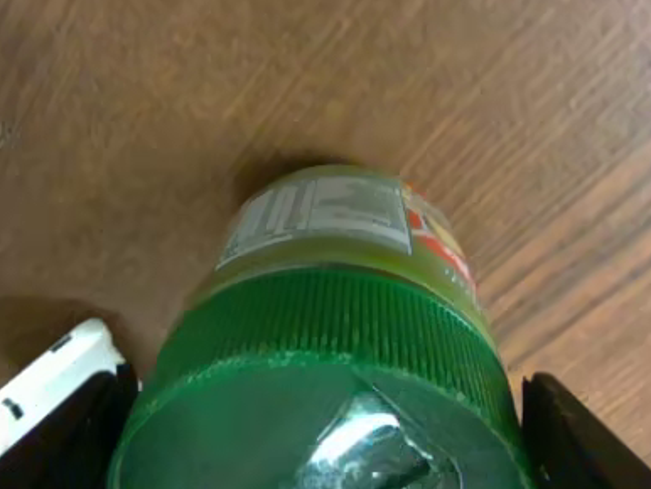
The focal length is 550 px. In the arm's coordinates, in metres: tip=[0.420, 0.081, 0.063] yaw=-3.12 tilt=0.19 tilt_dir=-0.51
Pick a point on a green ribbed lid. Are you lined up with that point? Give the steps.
Green ribbed lid: pixel (306, 336)
Spot straight below the gripper: (312, 407)
Offset right in the picture ≈ 0.001 m
Offset up in the picture ≈ 0.023 m
Picture right, in the arm's axes = (cos(yaw), sin(yaw)) = (cos(-3.12), sin(-3.12)) = (-1.000, -0.022)
Picture up, in the arm's axes = (-sin(yaw), cos(yaw)) = (0.022, -1.000)
Move = offset right · picture right + offset up · picture up = 0.001 · (-1.000, -0.022) + 0.023 · (0.022, -1.000) = (0.000, -0.023) m
Goal = tip + move = (0.420, 0.081) + (0.000, -0.023) = (0.420, 0.058) m
Distance to move = √(0.000² + (-0.023)²) = 0.023 m
Lined up (within 0.02 m)? 0.023 ≥ 0.02, so no
